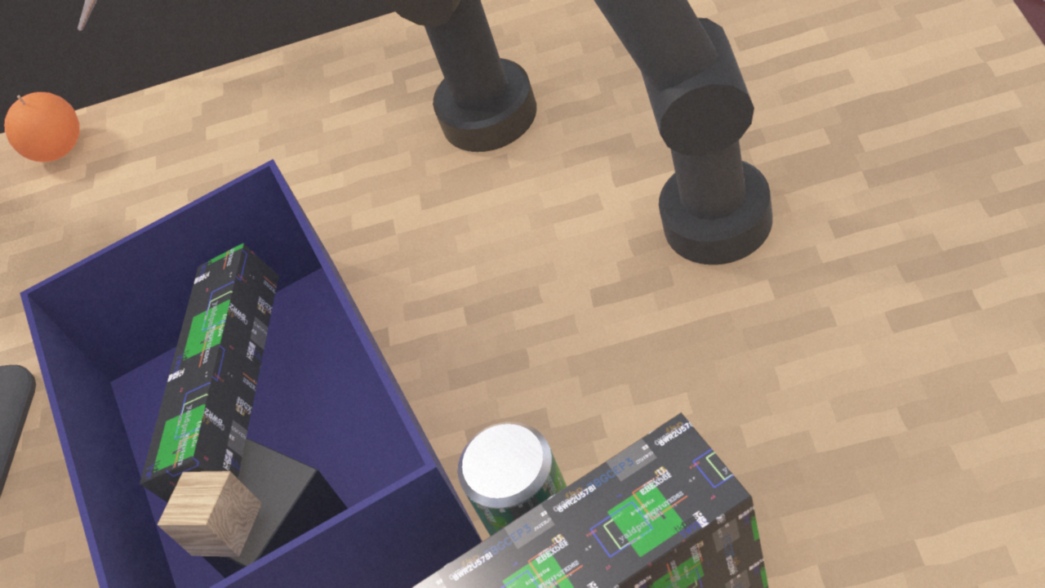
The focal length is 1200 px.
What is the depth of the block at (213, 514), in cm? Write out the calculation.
Physical span ≈ 5.1 cm
Endpoints: (171, 494), (249, 531)
Span in pixels = √((249 − 171)² + (531 − 494)²) = 86 px
Distance from the camera = focal length × physical span ÷ span in pixels = 1200 × 5.1 ÷ 86 = 71.2 cm
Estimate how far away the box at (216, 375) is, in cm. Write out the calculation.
Physical span ≈ 5.7 cm
Endpoints: (172, 364), (256, 386)
Span in pixels = √((256 − 172)² + (386 − 364)²) = 87 px
Distance from the camera = focal length × physical span ÷ span in pixels = 1200 × 5.7 ÷ 87 = 78.6 cm
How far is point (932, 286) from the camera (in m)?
0.81
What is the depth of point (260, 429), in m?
0.87
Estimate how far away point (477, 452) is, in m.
0.66
